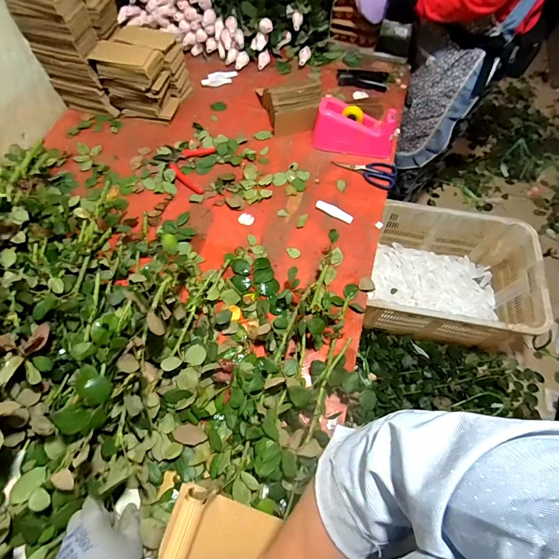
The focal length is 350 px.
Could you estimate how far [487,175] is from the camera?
2108 millimetres

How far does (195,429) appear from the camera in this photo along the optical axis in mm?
590

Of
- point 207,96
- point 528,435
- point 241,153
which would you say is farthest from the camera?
point 207,96

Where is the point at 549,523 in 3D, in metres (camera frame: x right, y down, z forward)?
(0.139, 0.126, 0.180)

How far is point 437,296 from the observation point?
5.055 ft

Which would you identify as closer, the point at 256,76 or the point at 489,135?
the point at 256,76

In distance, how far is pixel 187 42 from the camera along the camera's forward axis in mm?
1098

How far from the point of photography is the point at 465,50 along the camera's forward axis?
100.5 centimetres

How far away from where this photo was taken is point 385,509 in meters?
0.298

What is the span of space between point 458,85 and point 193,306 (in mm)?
1043

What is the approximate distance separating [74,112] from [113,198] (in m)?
0.476

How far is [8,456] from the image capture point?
50.0 centimetres

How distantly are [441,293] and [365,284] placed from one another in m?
0.967

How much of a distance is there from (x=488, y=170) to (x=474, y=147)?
0.198 metres

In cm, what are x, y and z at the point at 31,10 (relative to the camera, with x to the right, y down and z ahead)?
(-55.3, -60.0, 78.2)

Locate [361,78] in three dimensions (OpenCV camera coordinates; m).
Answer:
(0.244, -0.601, 1.046)

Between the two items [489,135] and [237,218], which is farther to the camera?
[489,135]

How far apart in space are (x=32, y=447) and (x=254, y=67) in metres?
1.118

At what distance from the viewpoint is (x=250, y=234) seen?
0.796m

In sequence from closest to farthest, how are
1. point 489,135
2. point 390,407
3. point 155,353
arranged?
point 155,353 < point 390,407 < point 489,135

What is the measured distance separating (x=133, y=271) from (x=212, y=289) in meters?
0.180

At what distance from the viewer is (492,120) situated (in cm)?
224.0
